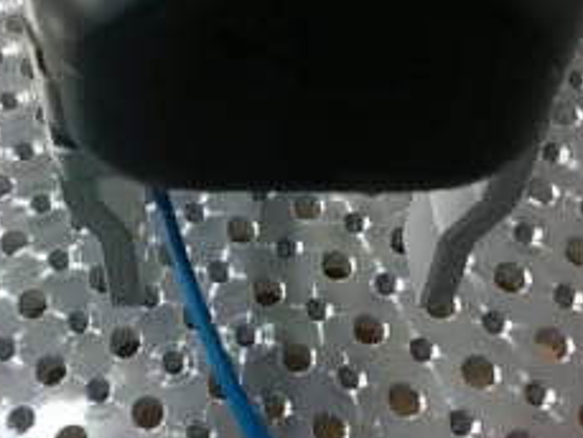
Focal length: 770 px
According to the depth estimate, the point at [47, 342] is 8 in from the camera.
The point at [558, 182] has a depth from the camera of 9 in.
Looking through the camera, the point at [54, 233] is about 8 in away.
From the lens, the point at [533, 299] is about 8 in away.
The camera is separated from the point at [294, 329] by 8 in.
